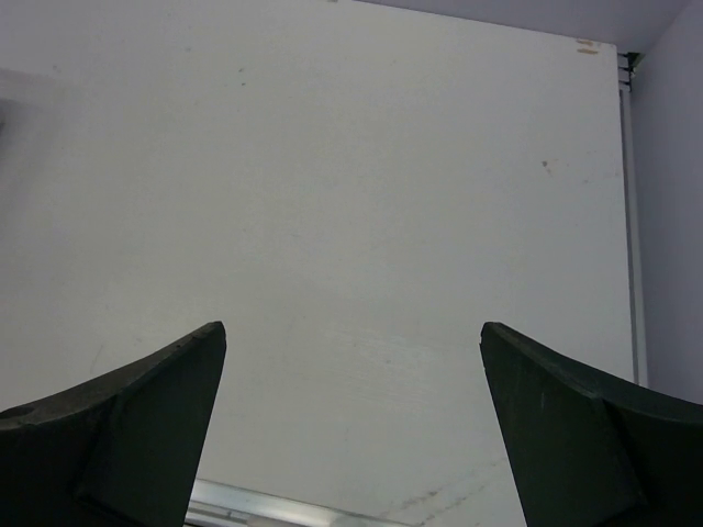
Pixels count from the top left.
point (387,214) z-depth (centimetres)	53
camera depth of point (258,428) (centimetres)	43
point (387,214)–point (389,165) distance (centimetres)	7
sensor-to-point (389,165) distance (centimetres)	56
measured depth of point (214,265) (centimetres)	50
